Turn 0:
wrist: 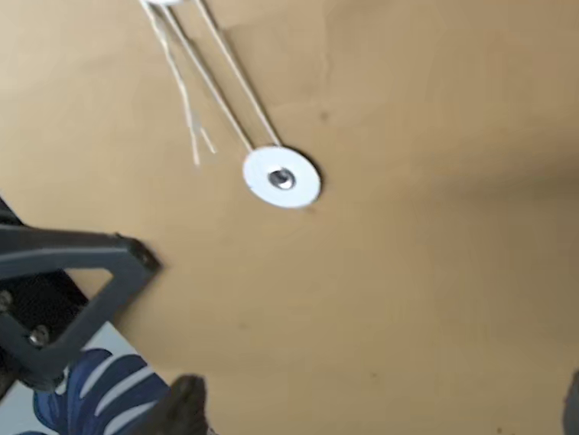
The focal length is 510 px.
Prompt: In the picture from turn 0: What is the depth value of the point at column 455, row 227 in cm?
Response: Maybe 14.9 centimetres.

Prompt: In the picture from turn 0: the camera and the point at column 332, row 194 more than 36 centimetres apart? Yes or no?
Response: no

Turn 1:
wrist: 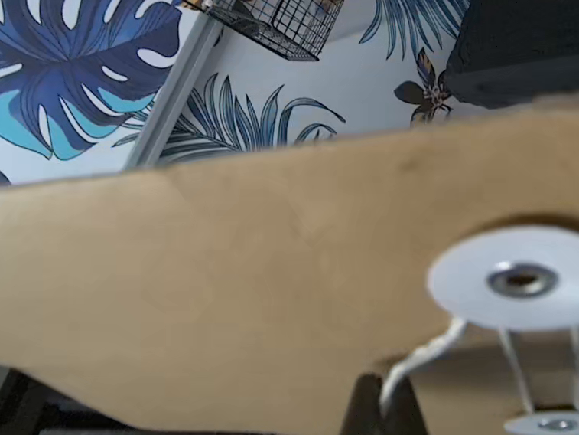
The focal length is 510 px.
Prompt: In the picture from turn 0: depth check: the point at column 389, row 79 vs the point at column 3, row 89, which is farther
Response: That would be the point at column 3, row 89.

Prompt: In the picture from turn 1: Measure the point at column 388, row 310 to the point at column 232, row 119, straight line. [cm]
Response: My estimate is 64.7 centimetres.

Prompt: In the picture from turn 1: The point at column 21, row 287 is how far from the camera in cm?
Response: The depth is 10.6 centimetres.

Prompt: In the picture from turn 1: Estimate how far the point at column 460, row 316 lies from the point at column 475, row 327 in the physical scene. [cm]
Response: Somewhere around 1.0 centimetres.

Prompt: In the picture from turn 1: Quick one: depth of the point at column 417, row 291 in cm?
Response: 7.8 centimetres, roughly.

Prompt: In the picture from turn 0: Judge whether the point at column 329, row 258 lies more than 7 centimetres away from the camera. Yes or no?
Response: yes

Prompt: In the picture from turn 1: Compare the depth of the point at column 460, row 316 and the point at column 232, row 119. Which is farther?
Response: The point at column 232, row 119.

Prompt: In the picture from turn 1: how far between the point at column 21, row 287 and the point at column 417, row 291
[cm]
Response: Around 7.1 centimetres.

